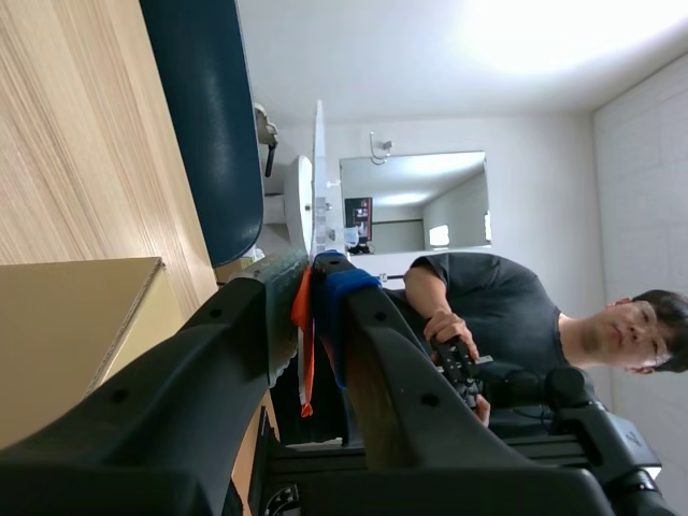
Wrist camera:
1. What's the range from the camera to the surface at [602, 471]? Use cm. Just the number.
74.9
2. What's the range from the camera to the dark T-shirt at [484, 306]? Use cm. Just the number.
102.4
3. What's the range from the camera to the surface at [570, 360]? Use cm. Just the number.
103.2
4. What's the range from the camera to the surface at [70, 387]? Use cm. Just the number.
13.7
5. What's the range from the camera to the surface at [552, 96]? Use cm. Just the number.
221.2
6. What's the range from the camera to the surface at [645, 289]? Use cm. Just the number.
211.8
